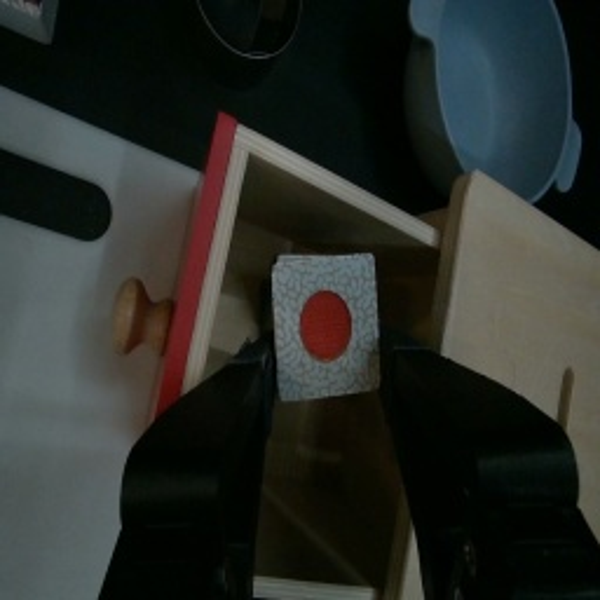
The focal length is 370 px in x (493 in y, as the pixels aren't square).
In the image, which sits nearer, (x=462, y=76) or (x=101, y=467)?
(x=101, y=467)

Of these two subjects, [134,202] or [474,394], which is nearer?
[474,394]

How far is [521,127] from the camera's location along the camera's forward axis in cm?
27.8

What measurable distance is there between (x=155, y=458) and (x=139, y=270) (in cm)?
14.5

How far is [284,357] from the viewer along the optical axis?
0.125 metres

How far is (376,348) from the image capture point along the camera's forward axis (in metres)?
0.129

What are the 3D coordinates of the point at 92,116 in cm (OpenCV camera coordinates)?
(-10.9, -7.2, 18.8)

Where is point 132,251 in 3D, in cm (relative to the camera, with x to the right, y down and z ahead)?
(-9.2, -2.0, 19.8)

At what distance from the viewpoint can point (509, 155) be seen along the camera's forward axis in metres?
0.278

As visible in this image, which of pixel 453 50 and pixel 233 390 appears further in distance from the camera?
pixel 453 50

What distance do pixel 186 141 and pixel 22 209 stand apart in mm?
84

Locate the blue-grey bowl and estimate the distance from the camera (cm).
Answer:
(493, 85), 29.0 cm

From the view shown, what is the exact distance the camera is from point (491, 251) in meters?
0.139

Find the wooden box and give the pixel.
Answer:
(502, 282)

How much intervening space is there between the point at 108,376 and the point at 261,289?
9.1 cm

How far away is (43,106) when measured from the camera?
179 mm

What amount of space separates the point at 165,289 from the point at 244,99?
0.097m

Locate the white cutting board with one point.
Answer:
(71, 305)

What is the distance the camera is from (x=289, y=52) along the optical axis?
0.761ft

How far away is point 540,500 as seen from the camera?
0.070 m
